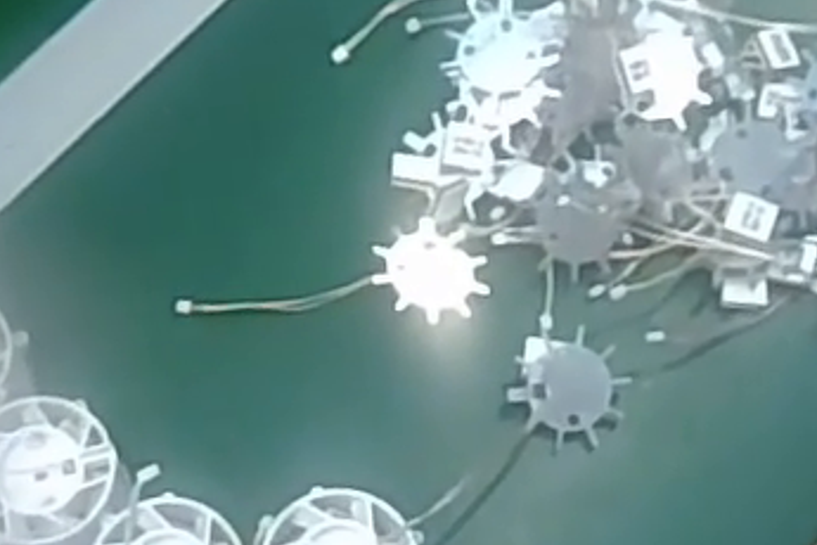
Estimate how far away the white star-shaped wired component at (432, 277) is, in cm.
47.3
